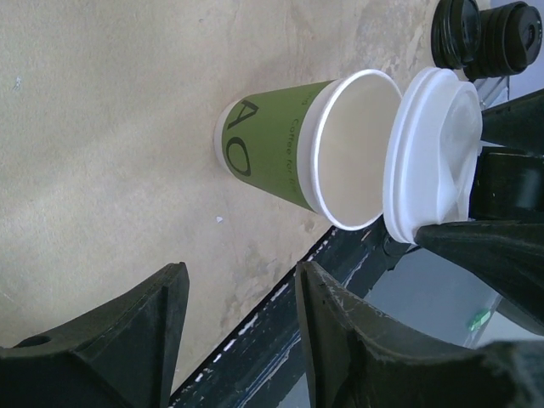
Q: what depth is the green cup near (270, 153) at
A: 0.206m.
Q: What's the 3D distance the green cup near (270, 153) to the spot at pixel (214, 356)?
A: 0.194m.
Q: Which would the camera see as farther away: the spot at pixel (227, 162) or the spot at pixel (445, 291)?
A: The spot at pixel (445, 291).
